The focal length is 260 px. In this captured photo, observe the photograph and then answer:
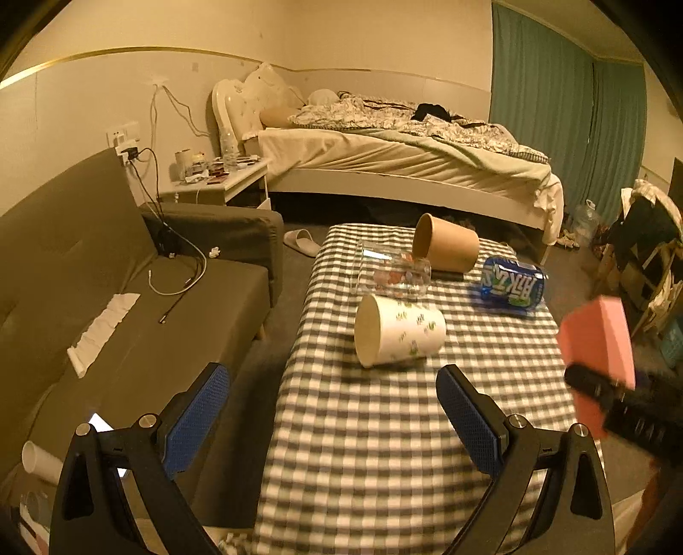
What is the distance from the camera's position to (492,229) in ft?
5.023

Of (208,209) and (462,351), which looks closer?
(462,351)

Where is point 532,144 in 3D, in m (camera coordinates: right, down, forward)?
(2.286, -1.695, 1.965)

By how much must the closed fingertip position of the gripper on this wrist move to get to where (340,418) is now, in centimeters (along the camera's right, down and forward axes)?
(0.8, 8.1, 9.4)

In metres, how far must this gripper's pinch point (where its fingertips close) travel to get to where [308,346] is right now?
0.159

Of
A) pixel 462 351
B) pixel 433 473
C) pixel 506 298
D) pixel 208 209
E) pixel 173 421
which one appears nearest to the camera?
pixel 173 421

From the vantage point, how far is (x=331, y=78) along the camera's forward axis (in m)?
2.010

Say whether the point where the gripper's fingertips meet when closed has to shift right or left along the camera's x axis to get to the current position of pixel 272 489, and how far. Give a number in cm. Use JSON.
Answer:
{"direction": "left", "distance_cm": 4.9}

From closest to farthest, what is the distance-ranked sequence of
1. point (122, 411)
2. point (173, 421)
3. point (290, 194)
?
point (173, 421) → point (122, 411) → point (290, 194)

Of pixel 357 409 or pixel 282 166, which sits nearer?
pixel 357 409

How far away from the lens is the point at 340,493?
170 millimetres

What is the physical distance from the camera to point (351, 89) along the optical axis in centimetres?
207.3

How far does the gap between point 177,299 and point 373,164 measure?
111.1cm

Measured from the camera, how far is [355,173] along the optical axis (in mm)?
1266

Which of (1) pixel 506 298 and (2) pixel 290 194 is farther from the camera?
(2) pixel 290 194

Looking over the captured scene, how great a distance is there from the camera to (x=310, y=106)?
4.527 ft

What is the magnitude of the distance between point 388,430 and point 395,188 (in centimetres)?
129.1

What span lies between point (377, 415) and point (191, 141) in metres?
1.417

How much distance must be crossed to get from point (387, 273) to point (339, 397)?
15.8 centimetres

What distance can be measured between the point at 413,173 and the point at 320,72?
187.1cm

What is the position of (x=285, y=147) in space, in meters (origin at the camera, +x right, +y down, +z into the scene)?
(-0.252, -0.788, 1.251)

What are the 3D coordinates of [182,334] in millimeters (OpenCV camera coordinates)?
(-358, 100, 550)

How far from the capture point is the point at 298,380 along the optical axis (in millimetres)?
254

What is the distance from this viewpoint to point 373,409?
0.231 m

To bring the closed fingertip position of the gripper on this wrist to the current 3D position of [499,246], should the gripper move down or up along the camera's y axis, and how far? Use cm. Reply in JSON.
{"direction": "up", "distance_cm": 13.3}

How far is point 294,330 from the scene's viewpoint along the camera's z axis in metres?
0.962

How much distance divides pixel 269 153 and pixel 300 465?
1461 millimetres
